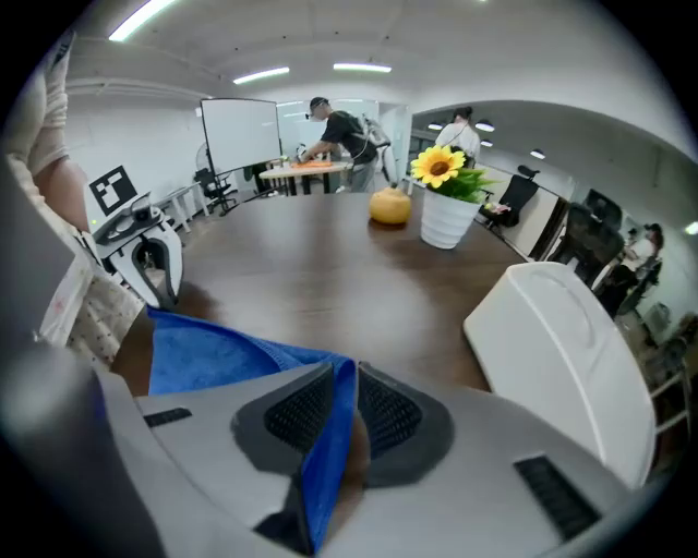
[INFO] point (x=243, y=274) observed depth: 23.3 centimeters
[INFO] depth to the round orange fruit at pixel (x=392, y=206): 33.2 centimeters
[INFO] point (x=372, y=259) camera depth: 26.1 centimeters
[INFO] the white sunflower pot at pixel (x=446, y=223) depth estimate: 25.3 centimeters
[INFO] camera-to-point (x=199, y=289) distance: 20.7 centimeters
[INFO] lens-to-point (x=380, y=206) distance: 34.2 centimeters
